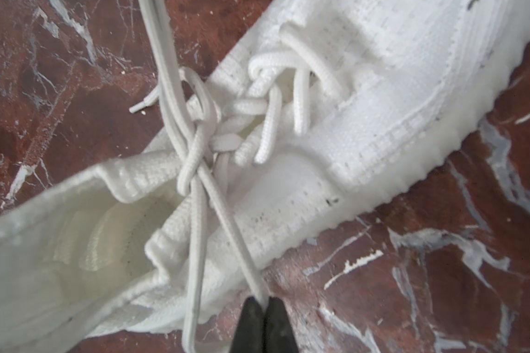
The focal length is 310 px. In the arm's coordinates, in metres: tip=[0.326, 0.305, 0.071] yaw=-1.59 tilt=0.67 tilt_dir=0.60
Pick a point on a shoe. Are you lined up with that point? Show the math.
Shoe: at (367, 71)
Going straight down, the gripper lands at: (309, 252)
Error right in the picture ≈ 0.032 m
Error up in the picture ≈ 0.072 m
Picture right, in the arm's axes = (cos(yaw), sin(yaw)) = (cos(-1.59), sin(-1.59)) = (-0.019, -1.000)
Picture up, in the arm's axes = (-sin(yaw), cos(yaw)) = (1.000, -0.019)
Move = error right * picture right + error up * picture up = 0.032 * (-0.019, -1.000) + 0.072 * (1.000, -0.019) = (0.071, -0.033) m
Goal = tip + move = (0.326, 0.305) + (0.071, -0.033) = (0.397, 0.272) m
Length of the move = sqrt(0.071^2 + (-0.033)^2) = 0.078 m
Lined up (within 0.02 m)? 0.078 >= 0.02, so no
